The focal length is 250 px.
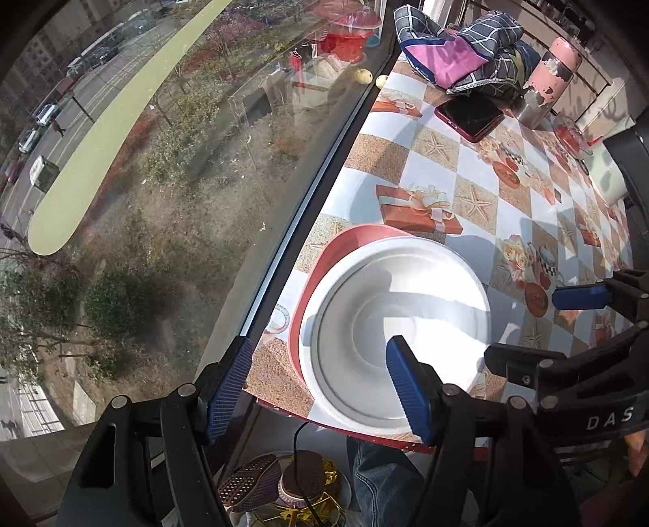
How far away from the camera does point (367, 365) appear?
7.04 inches

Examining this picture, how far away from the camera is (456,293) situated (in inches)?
6.07

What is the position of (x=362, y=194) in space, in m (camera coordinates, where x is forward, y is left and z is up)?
(0.231, -0.042, 0.079)

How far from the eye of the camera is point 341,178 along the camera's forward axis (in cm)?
23.7

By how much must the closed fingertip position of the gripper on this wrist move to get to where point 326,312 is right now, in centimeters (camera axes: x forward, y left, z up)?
(3.0, -0.5, 1.1)

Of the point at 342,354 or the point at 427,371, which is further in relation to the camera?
the point at 342,354

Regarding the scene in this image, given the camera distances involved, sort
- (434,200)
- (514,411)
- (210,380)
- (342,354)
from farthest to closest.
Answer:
(434,200), (342,354), (210,380), (514,411)

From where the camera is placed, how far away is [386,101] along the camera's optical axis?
10.51 inches

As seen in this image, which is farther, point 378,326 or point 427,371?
point 378,326

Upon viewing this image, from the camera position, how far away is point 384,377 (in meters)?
0.174

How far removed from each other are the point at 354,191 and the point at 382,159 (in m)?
0.054

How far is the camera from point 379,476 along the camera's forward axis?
28.9 cm

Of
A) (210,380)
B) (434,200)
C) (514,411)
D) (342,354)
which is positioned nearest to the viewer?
(514,411)

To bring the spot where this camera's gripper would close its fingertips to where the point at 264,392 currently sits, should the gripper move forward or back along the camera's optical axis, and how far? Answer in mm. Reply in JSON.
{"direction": "forward", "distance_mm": 58}

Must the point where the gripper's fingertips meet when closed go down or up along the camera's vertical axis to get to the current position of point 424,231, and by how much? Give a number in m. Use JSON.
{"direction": "up", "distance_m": 0.077}

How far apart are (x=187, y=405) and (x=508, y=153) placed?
40.0 centimetres

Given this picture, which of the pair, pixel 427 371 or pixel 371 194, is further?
pixel 371 194

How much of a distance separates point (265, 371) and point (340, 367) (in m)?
0.065

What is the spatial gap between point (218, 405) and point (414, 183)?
0.253 meters

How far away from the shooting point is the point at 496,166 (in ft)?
0.742

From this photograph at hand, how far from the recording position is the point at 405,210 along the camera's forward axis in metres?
0.227

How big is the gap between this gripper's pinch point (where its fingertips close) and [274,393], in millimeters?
92

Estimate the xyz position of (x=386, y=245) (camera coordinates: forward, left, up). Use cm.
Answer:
(14.7, -4.1, 1.8)

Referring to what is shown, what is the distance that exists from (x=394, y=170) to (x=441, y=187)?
54mm

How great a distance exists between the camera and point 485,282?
0.635 feet

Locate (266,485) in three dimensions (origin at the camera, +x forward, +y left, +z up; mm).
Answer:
(400, 116, -462)

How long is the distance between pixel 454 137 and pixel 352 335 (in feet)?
0.905
